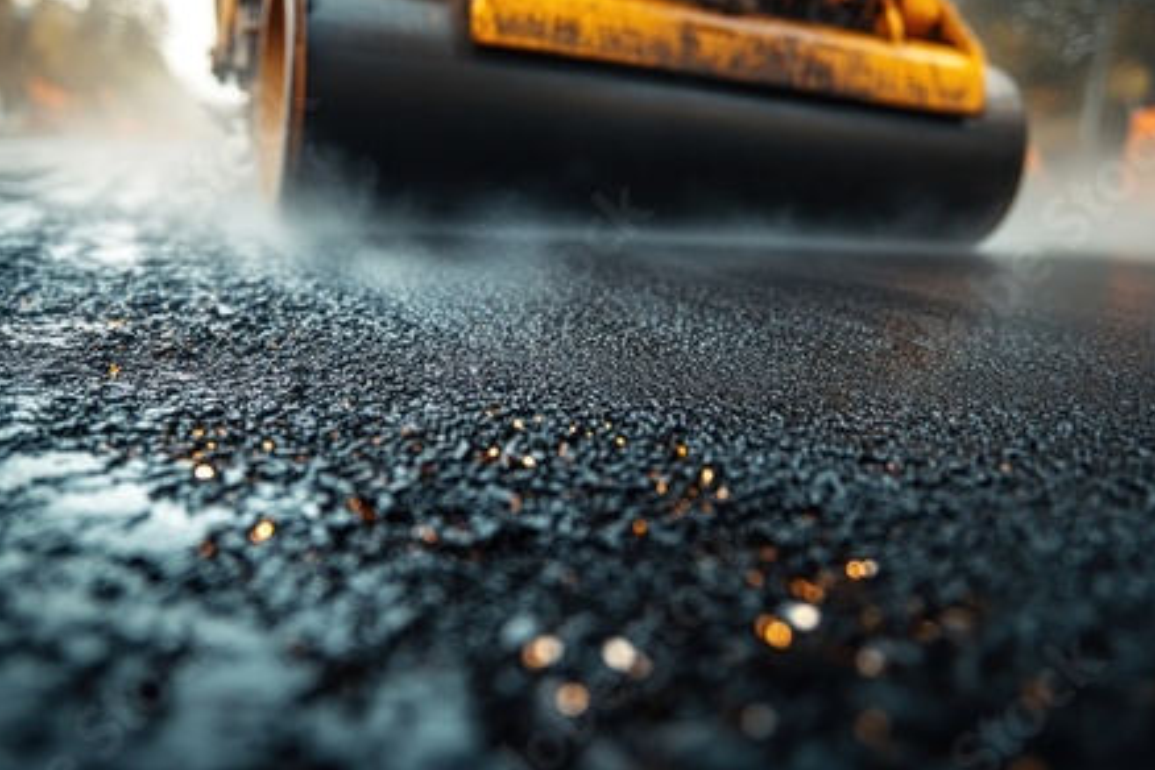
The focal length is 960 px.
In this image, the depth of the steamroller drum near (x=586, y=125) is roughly two hundred one centimetres.
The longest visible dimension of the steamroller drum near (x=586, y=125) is one hundred sixty centimetres.
